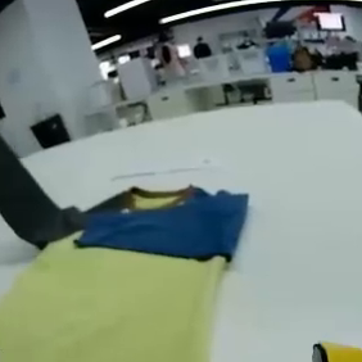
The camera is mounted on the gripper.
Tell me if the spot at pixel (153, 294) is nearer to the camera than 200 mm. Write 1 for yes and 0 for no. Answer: 0
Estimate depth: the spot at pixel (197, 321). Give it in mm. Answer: 252
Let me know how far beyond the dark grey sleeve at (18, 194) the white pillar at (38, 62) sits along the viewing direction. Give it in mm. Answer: 2207
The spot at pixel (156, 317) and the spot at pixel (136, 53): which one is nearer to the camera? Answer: spot at pixel (156, 317)
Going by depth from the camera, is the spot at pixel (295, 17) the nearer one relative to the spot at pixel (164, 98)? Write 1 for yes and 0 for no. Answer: 0
